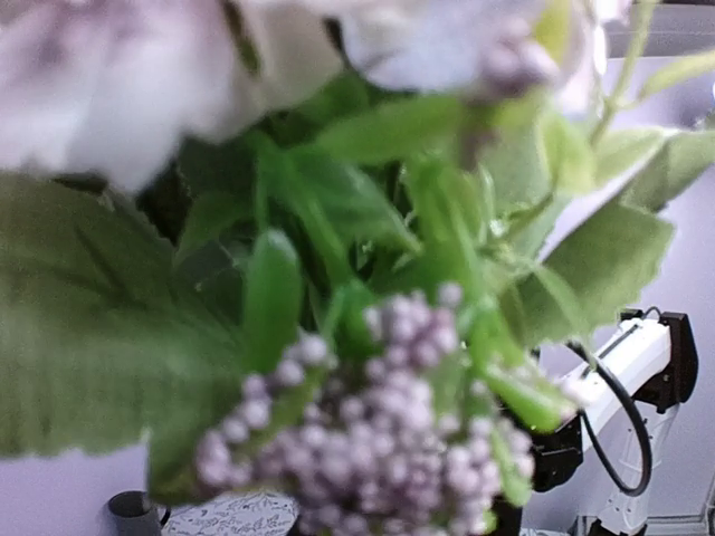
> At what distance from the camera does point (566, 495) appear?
23.1 in
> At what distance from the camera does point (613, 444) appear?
14.9 in
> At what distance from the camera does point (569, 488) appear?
23.1 in
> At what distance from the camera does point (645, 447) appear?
12.8 in
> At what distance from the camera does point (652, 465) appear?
13.1 in
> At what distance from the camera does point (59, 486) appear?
16.7 in
